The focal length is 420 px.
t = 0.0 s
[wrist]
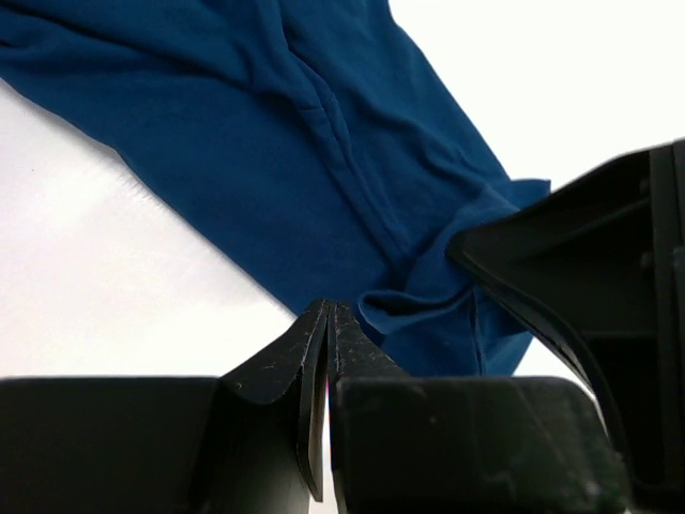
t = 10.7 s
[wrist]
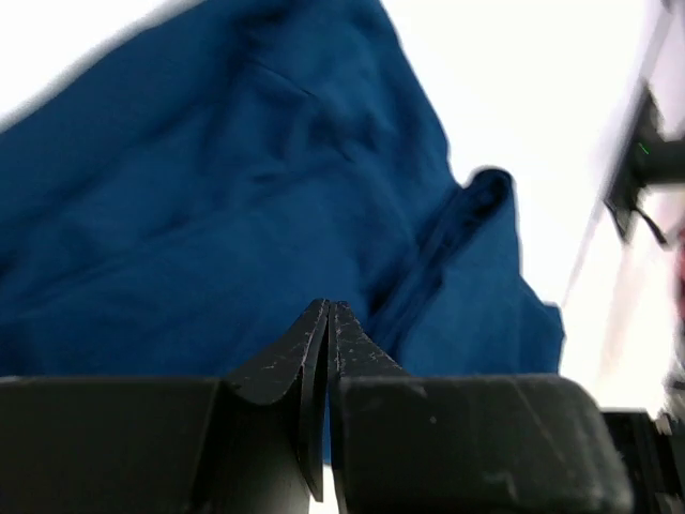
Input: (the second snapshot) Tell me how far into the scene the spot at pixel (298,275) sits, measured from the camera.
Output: Around 7.4 inches.
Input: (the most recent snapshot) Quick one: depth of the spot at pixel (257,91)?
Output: Around 6.6 inches.
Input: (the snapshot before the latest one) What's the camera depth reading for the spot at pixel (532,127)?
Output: It's 12.1 inches away.
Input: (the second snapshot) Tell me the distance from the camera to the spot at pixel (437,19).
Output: 10.3 inches from the camera.
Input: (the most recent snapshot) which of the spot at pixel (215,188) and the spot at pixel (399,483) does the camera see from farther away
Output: The spot at pixel (215,188) is further.
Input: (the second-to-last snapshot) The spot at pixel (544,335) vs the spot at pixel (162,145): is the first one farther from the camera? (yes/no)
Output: no
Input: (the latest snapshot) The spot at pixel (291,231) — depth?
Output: The camera is 7.3 inches from the spot at pixel (291,231).
